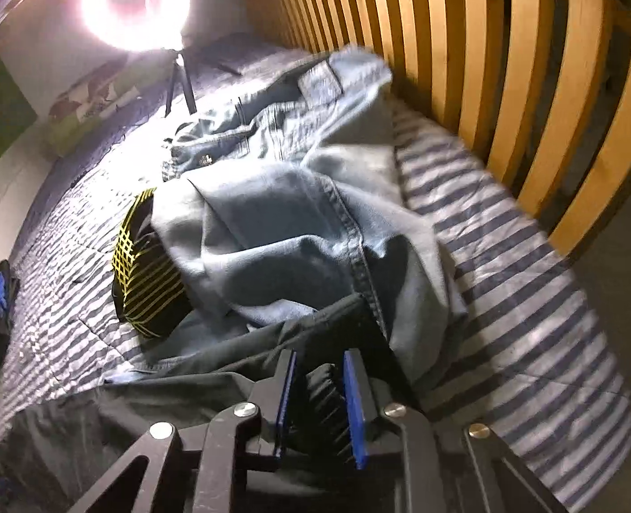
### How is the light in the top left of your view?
Very bright and overexposed.

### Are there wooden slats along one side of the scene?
Yes, on the right.

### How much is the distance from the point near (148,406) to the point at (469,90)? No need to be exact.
That's roughly 41 cm.

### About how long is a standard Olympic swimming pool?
50 metres.

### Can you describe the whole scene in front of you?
A pile of clothing, including light blue denim and black fabric, lies on striped bedding beside a row of wooden slats. A black item with yellow lines sits next to the denim, and a glowing lamp on a small stand is at the back. Dark gripper fingers reach in from the bottom.

